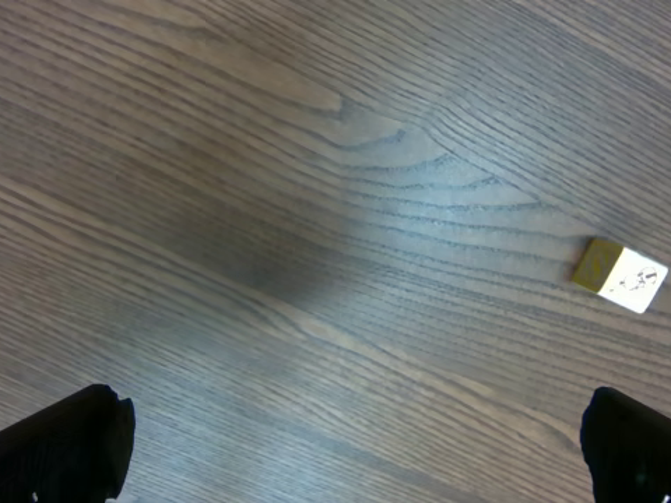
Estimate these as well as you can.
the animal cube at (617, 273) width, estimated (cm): 2.9
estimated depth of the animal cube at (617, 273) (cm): 25.1
